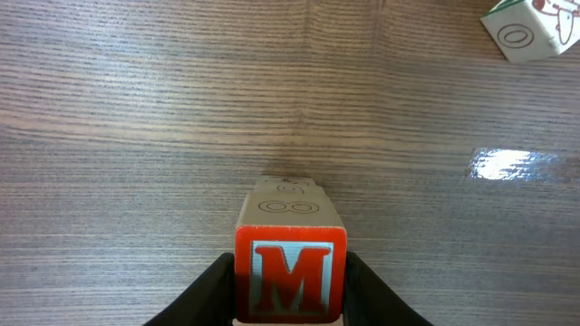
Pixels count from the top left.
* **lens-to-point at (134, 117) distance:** 16 cm
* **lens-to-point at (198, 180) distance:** 17 cm
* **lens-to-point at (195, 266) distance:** 18 cm
